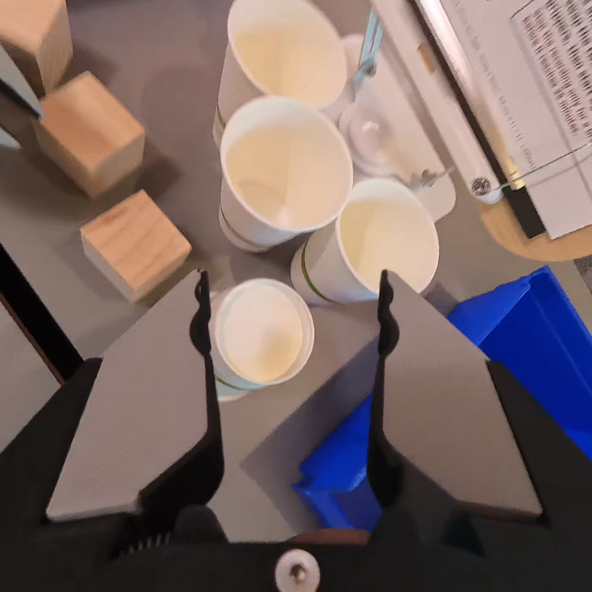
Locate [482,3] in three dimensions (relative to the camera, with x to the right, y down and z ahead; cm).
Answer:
(11.5, -18.0, 24.6)

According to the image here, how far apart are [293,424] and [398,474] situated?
11.02 inches

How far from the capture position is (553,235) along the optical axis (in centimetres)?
26.6

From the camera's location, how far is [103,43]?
33.1 cm

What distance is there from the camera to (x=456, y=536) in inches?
2.43

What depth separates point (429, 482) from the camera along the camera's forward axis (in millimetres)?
64

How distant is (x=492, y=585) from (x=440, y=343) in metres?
0.055

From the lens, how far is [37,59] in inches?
10.44

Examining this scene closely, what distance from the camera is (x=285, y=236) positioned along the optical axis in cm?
27.1

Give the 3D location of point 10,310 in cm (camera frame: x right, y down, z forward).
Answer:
(-20.2, 1.1, 27.3)

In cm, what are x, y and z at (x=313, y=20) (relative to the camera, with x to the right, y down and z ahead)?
(1.3, -20.0, 29.1)

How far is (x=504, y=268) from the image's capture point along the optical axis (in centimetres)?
49.0

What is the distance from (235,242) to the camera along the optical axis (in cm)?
33.5

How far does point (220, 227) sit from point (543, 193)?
9.71 inches

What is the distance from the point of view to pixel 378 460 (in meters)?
0.072
